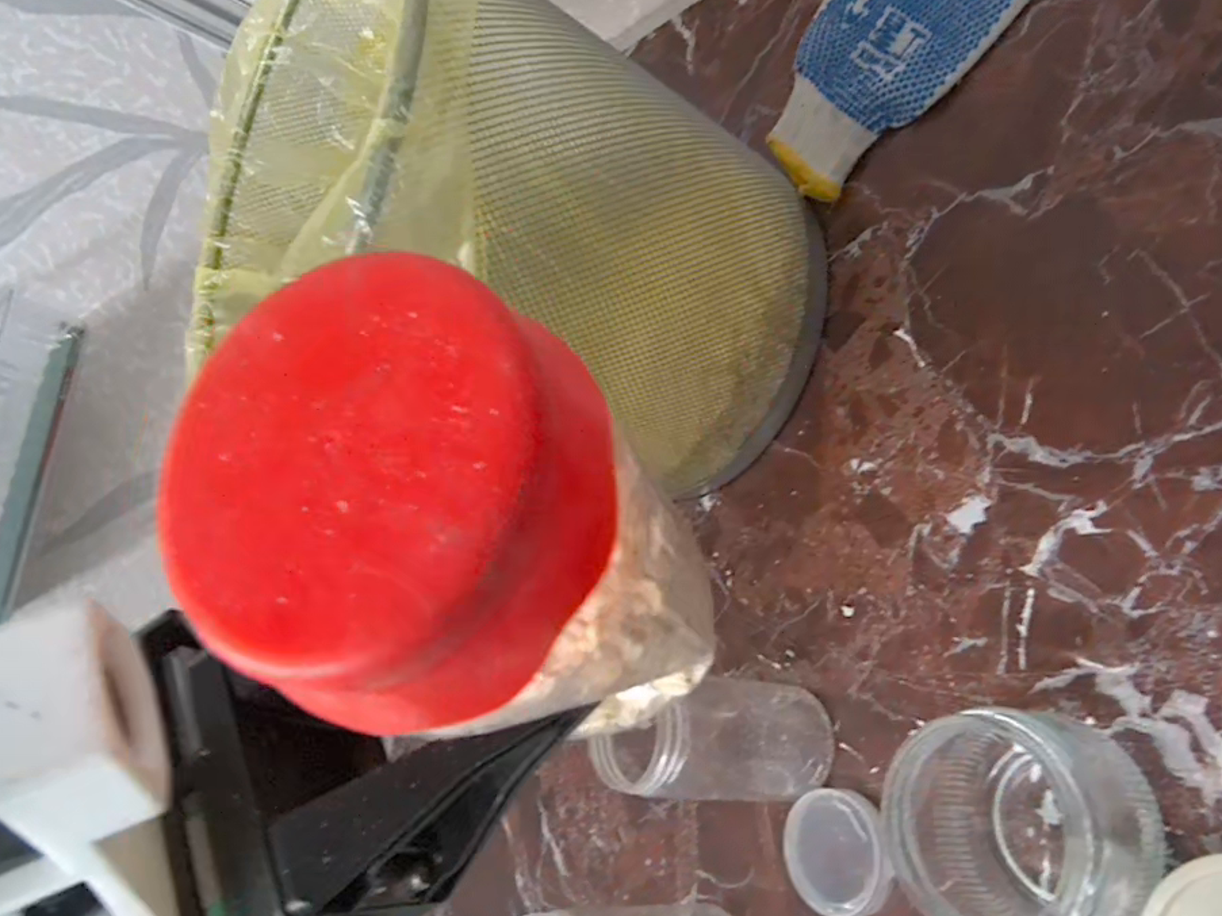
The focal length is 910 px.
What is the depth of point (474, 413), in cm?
13.1
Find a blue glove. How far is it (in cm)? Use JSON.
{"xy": [916, 10], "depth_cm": 50.8}
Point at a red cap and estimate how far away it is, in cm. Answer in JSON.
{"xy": [383, 517], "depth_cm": 13.0}
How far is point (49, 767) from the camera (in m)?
0.145
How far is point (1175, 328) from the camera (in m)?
0.375
